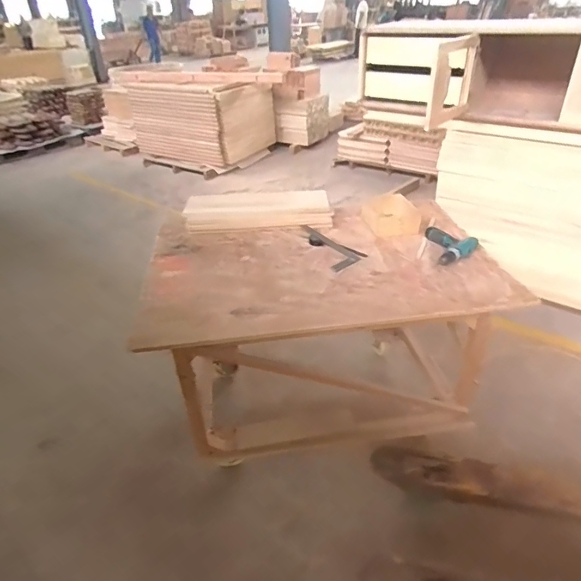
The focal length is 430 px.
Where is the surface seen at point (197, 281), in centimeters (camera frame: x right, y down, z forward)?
(-32.9, -3.2, 151.4)

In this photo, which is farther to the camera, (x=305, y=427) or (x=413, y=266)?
(x=305, y=427)

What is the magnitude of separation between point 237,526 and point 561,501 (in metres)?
1.136

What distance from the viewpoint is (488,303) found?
1313mm

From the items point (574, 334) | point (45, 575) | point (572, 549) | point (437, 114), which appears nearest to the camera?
point (572, 549)

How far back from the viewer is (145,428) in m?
2.046

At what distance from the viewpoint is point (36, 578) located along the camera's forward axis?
4.680 ft

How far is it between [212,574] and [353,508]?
0.537 meters

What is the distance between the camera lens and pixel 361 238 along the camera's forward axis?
70.69 inches

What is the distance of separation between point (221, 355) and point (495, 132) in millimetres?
1943

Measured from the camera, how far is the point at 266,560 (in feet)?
4.898

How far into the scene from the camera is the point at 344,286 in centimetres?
145.2

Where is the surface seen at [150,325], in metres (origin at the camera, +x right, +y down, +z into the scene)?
(-0.431, 0.106, 1.318)

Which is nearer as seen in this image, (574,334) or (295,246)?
(295,246)

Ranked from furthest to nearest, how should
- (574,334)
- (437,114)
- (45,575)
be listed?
(574,334), (437,114), (45,575)

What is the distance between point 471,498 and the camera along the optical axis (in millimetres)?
1484

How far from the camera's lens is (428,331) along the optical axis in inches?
78.24

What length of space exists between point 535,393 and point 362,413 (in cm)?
91.1

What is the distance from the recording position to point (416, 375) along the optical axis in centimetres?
222.6

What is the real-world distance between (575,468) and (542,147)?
1.570m

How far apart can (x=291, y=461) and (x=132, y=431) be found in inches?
32.84

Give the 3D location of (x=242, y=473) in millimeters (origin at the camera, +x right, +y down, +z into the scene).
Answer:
(-198, 753, 1764)

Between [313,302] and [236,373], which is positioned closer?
[313,302]
